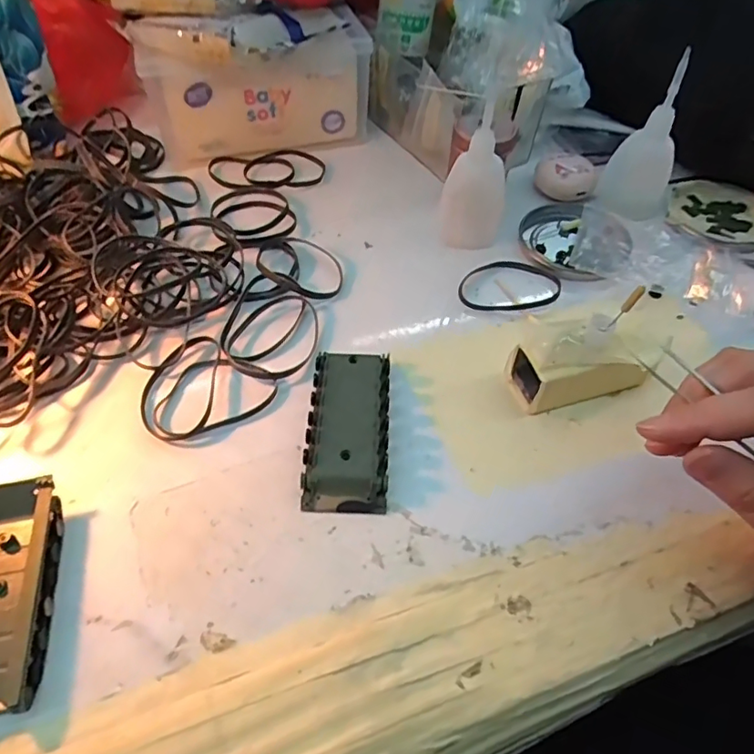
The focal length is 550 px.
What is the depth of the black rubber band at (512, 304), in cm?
37.9
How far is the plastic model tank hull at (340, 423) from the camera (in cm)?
30.2
